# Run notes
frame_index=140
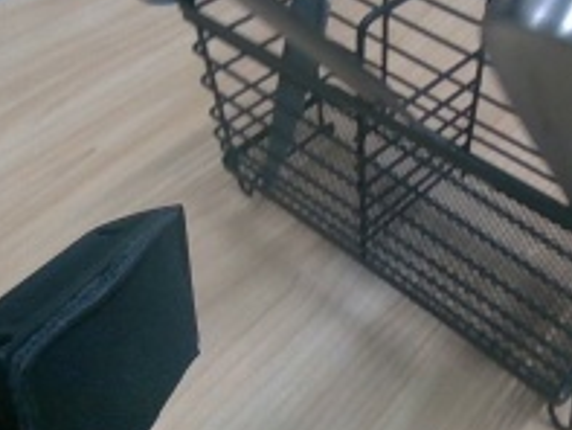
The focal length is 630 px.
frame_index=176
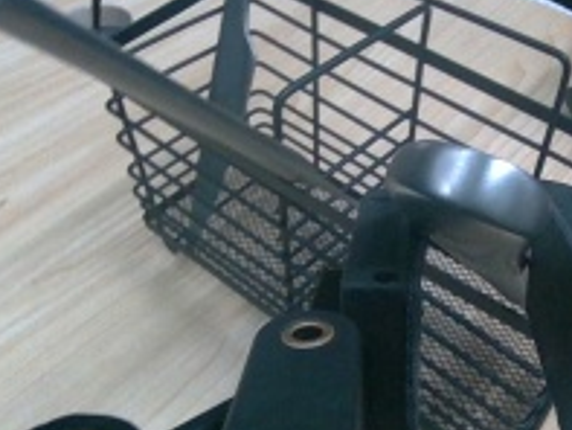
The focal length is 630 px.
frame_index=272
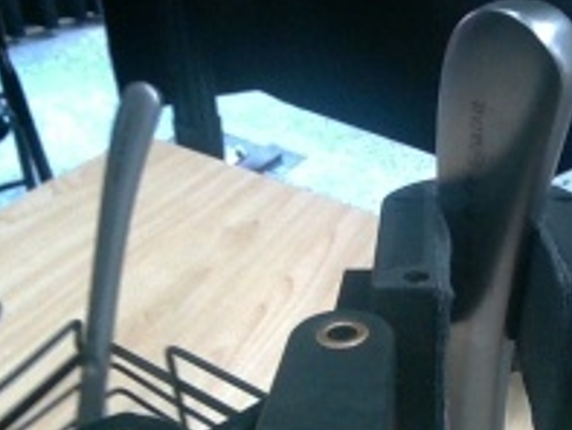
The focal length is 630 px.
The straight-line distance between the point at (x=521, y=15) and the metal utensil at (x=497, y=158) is 1.9 cm.
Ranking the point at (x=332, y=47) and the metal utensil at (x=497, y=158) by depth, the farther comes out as the point at (x=332, y=47).
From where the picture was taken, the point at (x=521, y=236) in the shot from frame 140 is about 31.0 cm away.
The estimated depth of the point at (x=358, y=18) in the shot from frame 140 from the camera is 45.2 cm.
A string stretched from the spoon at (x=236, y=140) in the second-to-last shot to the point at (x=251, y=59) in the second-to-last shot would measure 12.1 cm.
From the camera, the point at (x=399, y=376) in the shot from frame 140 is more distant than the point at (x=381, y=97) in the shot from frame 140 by 7.9 cm.
